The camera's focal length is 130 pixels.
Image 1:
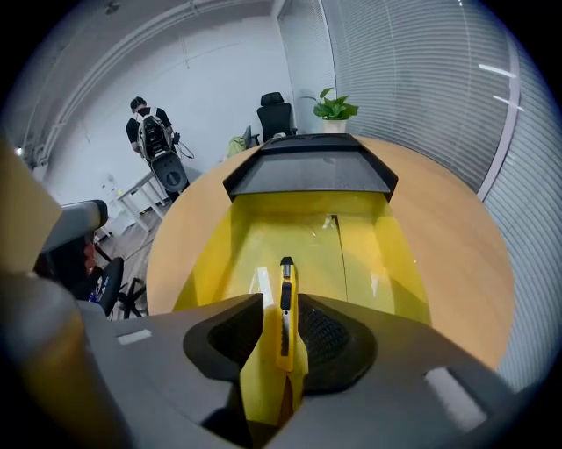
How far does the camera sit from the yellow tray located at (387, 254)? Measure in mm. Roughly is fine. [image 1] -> Estimated at 118 millimetres.
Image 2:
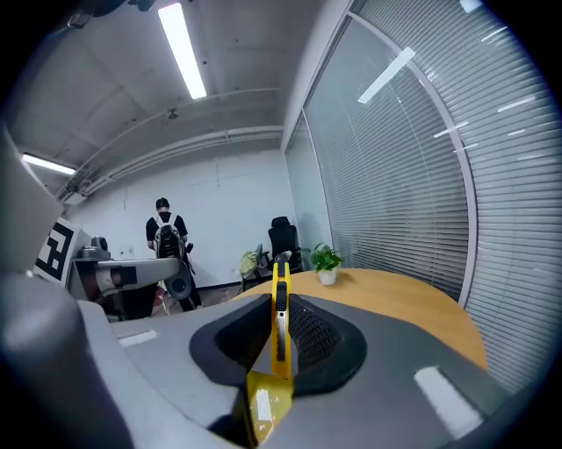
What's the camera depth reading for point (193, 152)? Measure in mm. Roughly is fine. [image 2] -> Close to 2312 millimetres.
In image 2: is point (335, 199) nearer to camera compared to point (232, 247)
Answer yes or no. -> Yes.
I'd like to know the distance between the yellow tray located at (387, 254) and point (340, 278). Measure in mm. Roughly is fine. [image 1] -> Just about 59 millimetres.
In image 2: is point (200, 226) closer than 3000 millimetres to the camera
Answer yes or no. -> Yes.
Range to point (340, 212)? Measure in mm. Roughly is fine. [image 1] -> Roughly 172 millimetres from the viewpoint.
